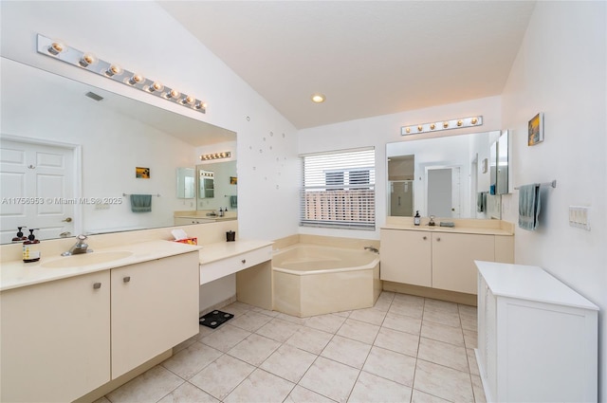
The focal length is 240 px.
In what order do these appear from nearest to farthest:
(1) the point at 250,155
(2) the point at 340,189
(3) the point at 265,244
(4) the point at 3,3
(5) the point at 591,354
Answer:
(5) the point at 591,354, (4) the point at 3,3, (3) the point at 265,244, (1) the point at 250,155, (2) the point at 340,189

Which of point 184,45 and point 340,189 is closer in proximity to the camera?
point 184,45

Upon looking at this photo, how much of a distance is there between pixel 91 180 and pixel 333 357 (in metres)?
2.18

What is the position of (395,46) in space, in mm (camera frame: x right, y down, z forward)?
(828, -1398, 2158)

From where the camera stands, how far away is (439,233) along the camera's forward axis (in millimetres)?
2676

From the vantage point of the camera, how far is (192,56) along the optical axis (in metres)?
2.27

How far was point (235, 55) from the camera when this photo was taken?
246 centimetres

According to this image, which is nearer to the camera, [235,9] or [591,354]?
[591,354]

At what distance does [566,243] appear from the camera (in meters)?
1.30

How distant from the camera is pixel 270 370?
1.70 meters

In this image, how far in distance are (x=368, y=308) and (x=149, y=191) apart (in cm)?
246

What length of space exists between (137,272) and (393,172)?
3.01 metres

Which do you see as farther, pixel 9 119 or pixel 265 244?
pixel 265 244

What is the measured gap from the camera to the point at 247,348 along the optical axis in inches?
77.0

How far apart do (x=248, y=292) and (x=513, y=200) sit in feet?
9.53

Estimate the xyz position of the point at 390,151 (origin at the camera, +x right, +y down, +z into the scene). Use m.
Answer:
(1.19, -0.69, 3.27)

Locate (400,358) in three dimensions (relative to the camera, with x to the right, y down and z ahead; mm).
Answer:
(735, 1190, 1804)

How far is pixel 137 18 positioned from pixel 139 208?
149 centimetres

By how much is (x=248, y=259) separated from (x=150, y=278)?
89cm

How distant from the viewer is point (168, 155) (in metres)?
2.15

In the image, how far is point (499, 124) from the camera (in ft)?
8.92

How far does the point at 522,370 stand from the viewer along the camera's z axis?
3.75 ft

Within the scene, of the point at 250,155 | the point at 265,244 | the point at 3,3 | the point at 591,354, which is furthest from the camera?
the point at 250,155
